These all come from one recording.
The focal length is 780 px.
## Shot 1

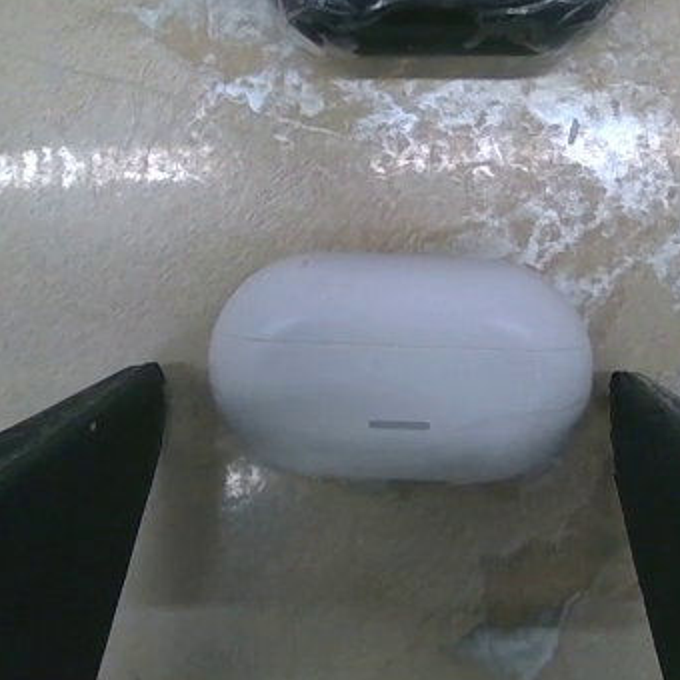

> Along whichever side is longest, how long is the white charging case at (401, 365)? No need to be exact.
7 centimeters
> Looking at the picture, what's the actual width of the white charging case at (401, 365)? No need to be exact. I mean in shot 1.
4 centimeters
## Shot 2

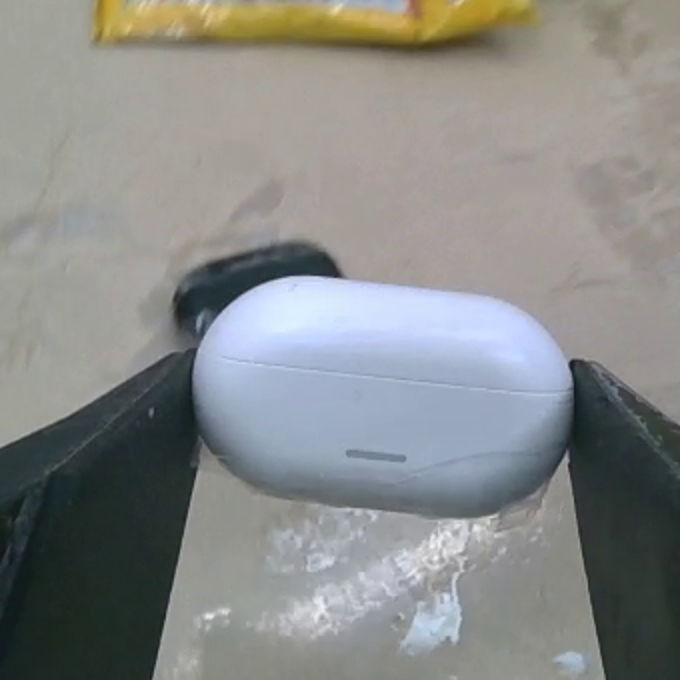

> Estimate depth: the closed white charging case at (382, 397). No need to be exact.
13 centimeters
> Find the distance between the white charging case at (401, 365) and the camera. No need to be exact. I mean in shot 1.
13 centimeters
